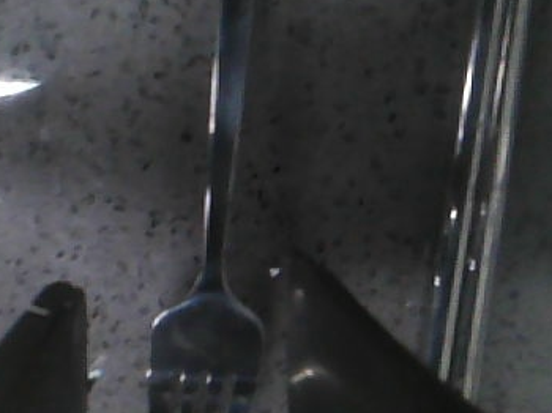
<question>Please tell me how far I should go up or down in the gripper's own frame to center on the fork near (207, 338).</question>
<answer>33 millimeters down</answer>
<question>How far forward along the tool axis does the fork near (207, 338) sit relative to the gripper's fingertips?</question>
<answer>45 millimeters</answer>
